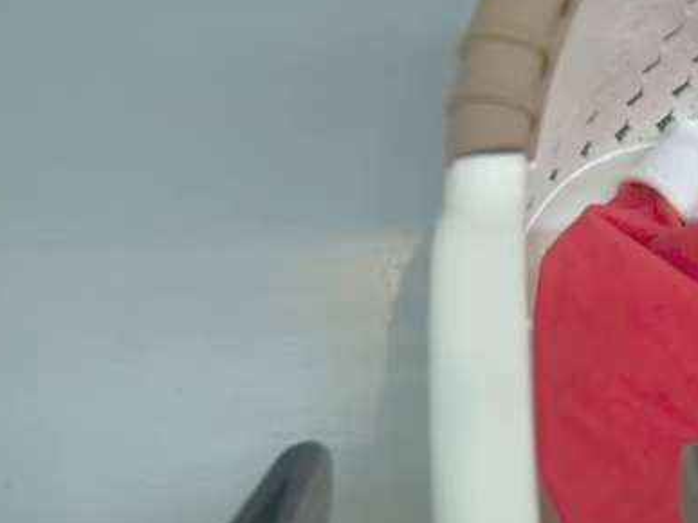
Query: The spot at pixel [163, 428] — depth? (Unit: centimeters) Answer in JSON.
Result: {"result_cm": 24.3}
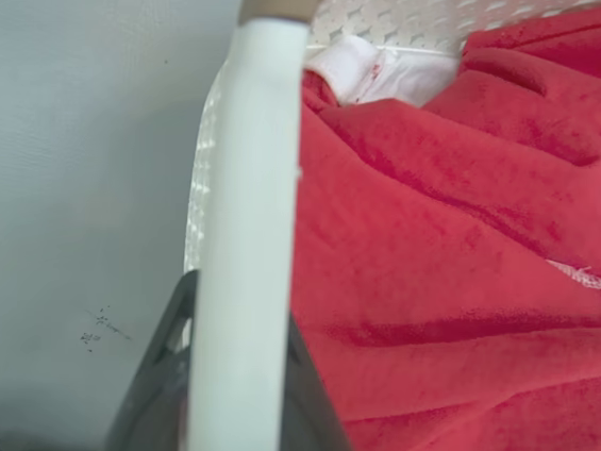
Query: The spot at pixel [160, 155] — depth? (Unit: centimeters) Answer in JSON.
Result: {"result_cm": 36.7}
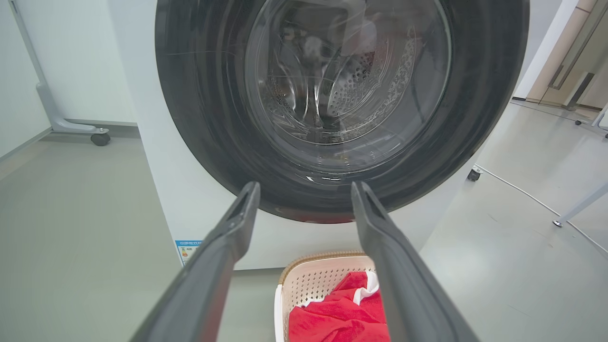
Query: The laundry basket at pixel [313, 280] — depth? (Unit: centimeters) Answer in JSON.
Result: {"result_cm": 50.2}
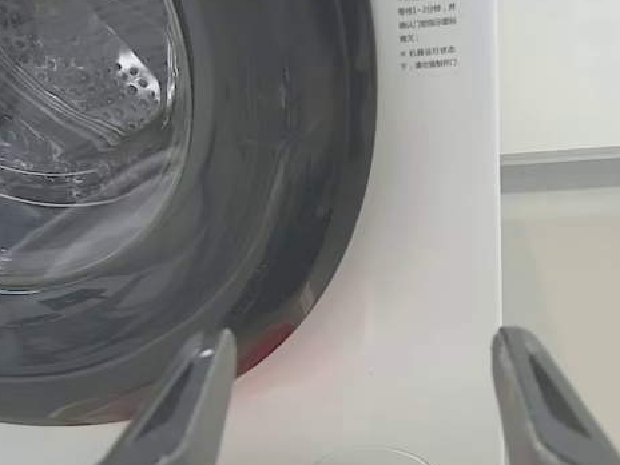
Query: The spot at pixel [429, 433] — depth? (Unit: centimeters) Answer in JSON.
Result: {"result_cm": 48.5}
